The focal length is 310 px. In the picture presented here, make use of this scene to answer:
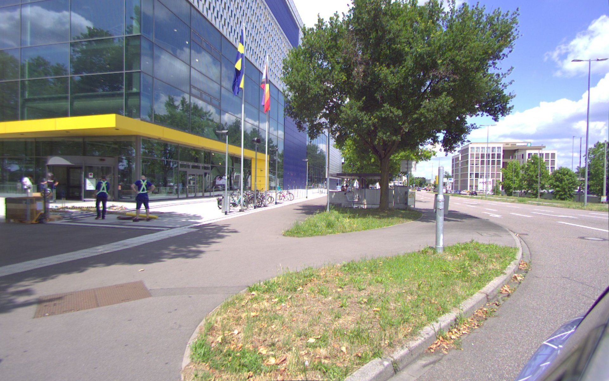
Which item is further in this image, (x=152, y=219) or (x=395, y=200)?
(x=395, y=200)

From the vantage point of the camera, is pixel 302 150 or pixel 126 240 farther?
pixel 302 150

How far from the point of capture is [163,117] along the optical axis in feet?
155

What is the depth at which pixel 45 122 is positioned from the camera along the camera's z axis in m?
20.0

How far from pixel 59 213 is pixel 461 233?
15309 millimetres

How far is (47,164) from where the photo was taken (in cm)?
2137

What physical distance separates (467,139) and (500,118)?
2.91 metres

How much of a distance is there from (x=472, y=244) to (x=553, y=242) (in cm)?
336

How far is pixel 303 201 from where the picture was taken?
28311 millimetres

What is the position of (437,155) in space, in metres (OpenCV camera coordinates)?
(17.93, -3.98, 41.27)

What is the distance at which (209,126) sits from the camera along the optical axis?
4803 centimetres

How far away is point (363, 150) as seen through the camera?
19851 millimetres

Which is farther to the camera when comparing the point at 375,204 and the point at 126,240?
the point at 375,204

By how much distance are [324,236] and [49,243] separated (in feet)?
24.8

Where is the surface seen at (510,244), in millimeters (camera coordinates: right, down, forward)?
(5541, 1456, 8318)

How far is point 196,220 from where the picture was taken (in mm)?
13432

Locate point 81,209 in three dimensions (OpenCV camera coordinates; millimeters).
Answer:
(-11124, 1076, 15993)

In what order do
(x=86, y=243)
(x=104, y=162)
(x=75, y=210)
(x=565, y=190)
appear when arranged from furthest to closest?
(x=565, y=190), (x=104, y=162), (x=75, y=210), (x=86, y=243)

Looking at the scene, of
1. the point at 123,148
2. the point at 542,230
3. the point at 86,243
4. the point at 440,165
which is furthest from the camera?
the point at 123,148

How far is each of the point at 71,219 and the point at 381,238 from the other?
41.2 feet

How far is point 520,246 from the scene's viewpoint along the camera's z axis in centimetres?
781

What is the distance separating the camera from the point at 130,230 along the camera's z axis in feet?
34.4

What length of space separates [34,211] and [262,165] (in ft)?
103
